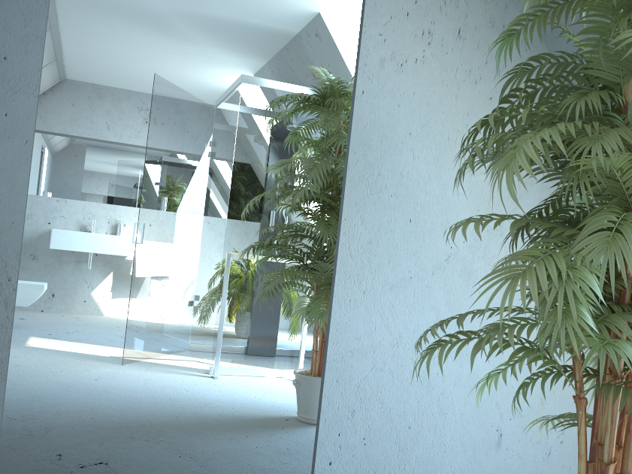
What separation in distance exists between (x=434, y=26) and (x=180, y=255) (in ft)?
4.40

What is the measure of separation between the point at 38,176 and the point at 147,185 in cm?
35

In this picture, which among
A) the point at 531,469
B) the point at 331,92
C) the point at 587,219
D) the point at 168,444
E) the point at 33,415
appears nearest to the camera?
the point at 587,219

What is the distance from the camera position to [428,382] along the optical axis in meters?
2.66

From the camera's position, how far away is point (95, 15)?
2262 millimetres

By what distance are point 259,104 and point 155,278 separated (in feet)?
2.40

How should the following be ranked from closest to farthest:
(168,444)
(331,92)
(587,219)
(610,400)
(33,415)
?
(587,219) < (610,400) < (33,415) < (168,444) < (331,92)

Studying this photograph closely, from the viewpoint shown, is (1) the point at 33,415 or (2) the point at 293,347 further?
(2) the point at 293,347

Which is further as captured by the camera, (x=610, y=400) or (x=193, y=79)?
(x=193, y=79)

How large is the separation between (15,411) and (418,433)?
1.49 meters

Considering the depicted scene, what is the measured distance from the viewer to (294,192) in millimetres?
2489

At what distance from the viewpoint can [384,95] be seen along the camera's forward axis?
2587 millimetres

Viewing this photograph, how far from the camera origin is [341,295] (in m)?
2.54

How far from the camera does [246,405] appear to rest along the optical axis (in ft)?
7.99

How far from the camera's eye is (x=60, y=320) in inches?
87.8

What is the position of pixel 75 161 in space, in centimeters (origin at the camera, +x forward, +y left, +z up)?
(224, 80, 25)

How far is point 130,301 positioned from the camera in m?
2.30

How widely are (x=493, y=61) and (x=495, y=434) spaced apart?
5.08 ft

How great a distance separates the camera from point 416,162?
2636 millimetres

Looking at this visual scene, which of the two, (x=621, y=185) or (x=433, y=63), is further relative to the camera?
(x=433, y=63)

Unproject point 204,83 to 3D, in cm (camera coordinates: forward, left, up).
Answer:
(238, 40, 55)

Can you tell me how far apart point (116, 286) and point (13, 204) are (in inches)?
16.5

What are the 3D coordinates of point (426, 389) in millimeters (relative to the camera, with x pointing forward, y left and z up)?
(2657, -443, -612)
